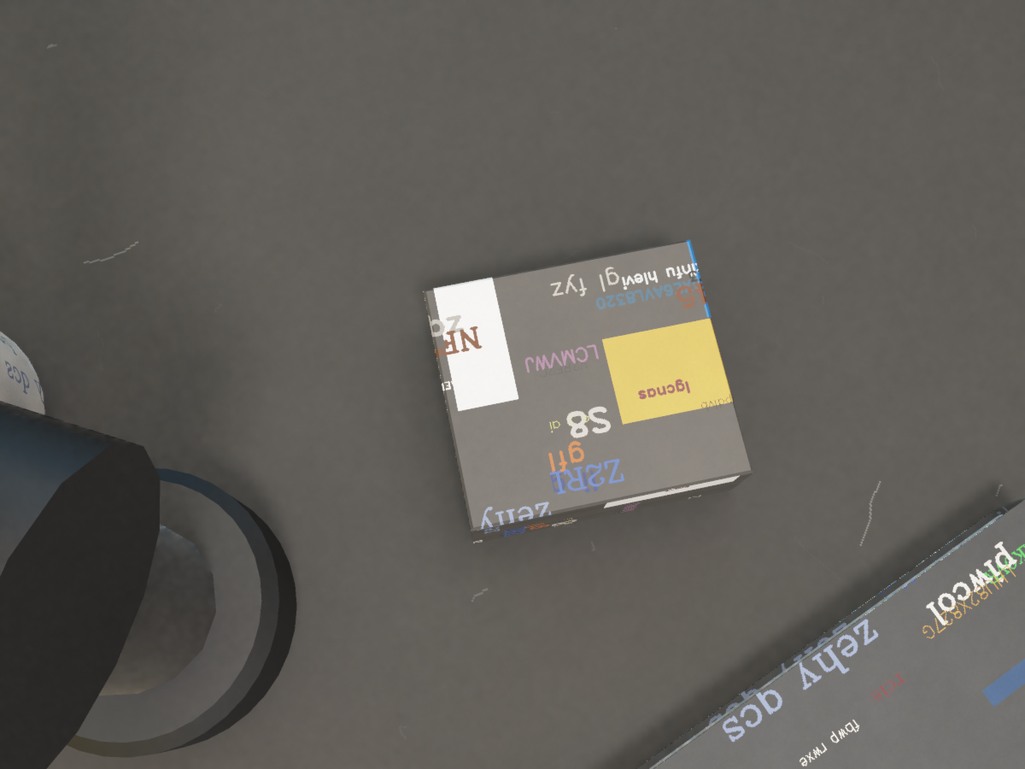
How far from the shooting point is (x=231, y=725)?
1.006 ft

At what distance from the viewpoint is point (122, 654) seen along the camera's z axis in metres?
0.229

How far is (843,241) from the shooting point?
0.357 metres

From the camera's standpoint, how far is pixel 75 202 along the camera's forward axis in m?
0.356

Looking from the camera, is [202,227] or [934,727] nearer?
[934,727]

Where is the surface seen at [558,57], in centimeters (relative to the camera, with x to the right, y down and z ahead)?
(1.6, -11.6, 37.4)

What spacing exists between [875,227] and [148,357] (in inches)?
9.69

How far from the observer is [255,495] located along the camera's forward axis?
33.0 centimetres

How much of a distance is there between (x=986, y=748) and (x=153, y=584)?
228mm

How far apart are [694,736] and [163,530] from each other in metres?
0.163

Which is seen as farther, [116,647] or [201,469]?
[201,469]

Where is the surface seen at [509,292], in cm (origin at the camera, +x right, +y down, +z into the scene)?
(-0.1, -2.8, 31.7)

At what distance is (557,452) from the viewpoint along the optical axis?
30.4 cm

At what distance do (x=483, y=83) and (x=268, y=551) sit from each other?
0.180 meters

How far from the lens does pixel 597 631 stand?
0.321 m

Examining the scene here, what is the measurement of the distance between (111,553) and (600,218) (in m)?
0.222

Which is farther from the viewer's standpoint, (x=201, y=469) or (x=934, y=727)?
(x=201, y=469)

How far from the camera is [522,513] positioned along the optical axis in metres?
0.299

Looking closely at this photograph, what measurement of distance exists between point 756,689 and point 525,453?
10.0cm

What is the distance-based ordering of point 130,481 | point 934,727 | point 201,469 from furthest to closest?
point 201,469, point 934,727, point 130,481

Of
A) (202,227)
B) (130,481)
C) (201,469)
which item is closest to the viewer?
(130,481)

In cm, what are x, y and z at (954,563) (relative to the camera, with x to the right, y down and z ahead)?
(12.9, 5.2, 30.8)

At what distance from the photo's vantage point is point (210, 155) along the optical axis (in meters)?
0.361
